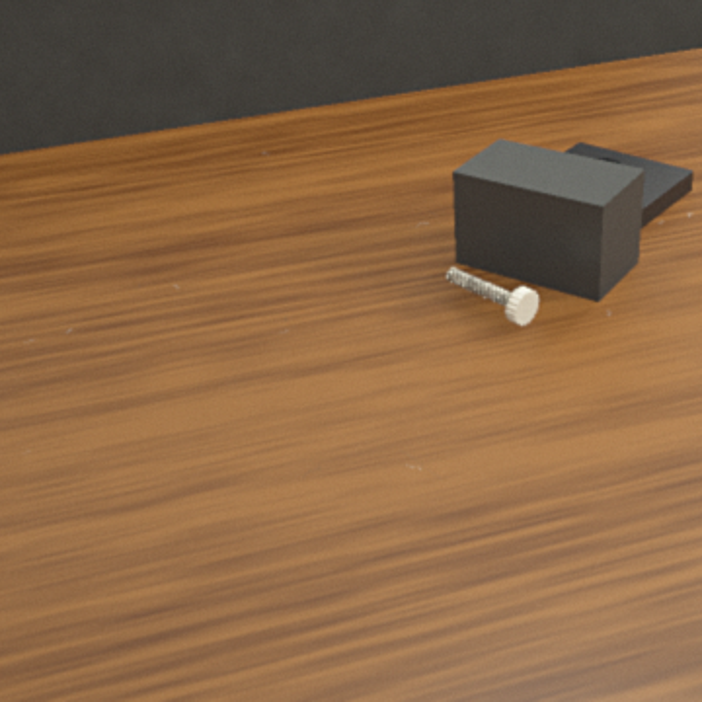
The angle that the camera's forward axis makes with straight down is 57 degrees.
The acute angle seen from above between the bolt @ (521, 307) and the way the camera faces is 39 degrees.
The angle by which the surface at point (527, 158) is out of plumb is 90 degrees.
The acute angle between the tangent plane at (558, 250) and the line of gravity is 0 degrees.
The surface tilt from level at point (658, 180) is 1 degree.
